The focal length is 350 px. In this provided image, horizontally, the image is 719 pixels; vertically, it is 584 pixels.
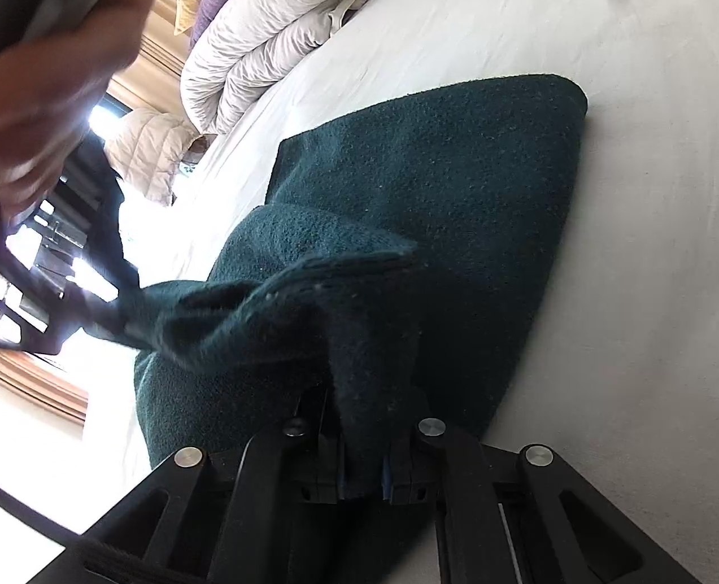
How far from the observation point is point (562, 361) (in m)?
0.070

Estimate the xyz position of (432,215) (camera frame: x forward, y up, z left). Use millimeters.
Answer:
(123, 28, -27)

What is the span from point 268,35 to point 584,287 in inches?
36.65

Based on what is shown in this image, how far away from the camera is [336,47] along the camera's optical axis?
0.474 m

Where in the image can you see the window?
(42, 248)

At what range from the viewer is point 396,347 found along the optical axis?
0.282 ft

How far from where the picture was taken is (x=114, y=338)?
0.129 metres

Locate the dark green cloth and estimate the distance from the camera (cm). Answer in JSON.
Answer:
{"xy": [428, 177], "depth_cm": 13.0}

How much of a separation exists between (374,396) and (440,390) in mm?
29

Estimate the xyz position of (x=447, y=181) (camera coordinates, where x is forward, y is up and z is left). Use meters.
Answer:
(0.125, 0.042, -0.033)

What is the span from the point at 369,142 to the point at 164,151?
6.421 feet

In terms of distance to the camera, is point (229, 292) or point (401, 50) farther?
point (401, 50)

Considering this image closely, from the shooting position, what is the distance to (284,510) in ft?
0.191

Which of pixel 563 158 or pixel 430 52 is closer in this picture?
pixel 563 158

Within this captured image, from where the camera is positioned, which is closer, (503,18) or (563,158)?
(563,158)

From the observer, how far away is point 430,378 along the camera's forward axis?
0.344ft

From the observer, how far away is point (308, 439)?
79 mm

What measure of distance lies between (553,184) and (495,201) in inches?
0.86

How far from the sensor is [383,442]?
0.263ft
